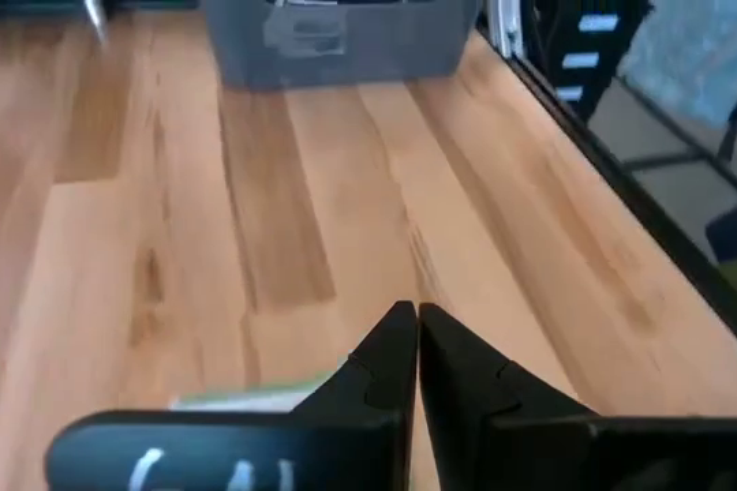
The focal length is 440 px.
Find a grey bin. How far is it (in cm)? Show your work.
Pixel: (288, 45)
Endpoints: (213, 45), (464, 45)
Apparent size = 464 - 213 = 251 px
Physical size ~ 16.7 cm
Distance from the camera = focal length * physical size / apparent size = 440 * 16.7 / 251 = 29.3 cm
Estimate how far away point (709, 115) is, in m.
1.92
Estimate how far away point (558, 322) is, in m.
0.20
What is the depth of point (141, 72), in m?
0.29
